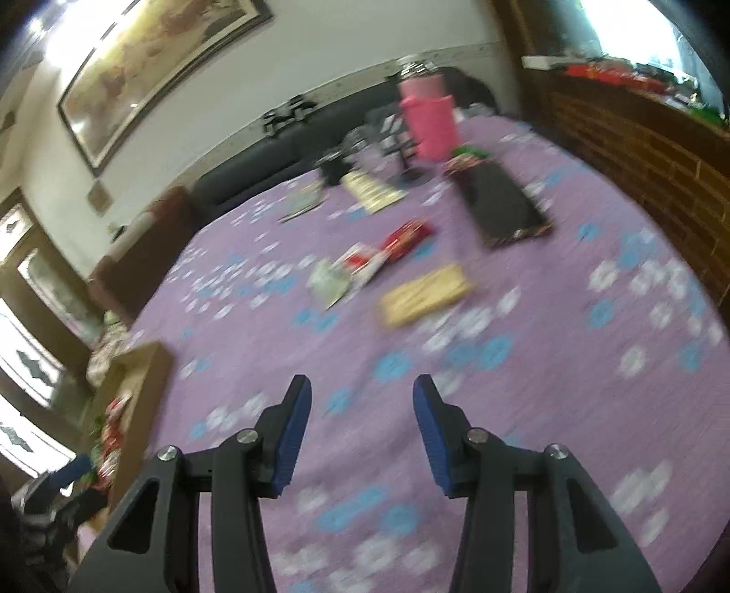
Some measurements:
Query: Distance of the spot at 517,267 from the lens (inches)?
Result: The distance between the lens and the spot at 517,267 is 8.1 inches.
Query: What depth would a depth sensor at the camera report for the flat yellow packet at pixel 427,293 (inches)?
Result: The distance from the camera to the flat yellow packet at pixel 427,293 is 8.6 inches.
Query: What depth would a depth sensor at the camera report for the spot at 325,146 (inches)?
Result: From where the picture was taken, the spot at 325,146 is about 48.4 inches away.
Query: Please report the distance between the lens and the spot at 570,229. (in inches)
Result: The range from the camera to the spot at 570,229 is 7.8 inches.
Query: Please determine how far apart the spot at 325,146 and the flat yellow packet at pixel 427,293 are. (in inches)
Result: The estimated distance from the flat yellow packet at pixel 427,293 to the spot at 325,146 is 51.8 inches.
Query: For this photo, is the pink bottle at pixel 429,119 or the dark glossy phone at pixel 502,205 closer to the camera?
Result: Between the dark glossy phone at pixel 502,205 and the pink bottle at pixel 429,119, the nearer to the camera turns out to be the dark glossy phone.
